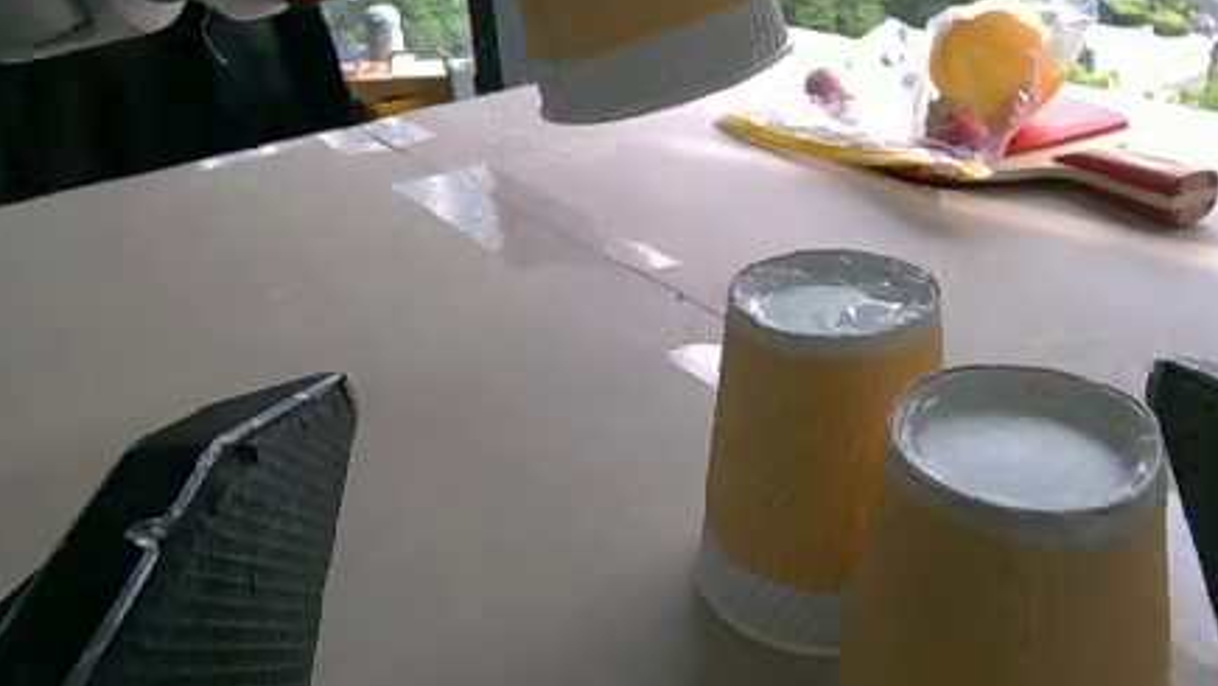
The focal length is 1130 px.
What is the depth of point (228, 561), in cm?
7.5
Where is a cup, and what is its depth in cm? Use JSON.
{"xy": [833, 331], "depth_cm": 26.8}
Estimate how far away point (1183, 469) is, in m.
0.098
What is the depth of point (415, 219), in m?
0.617
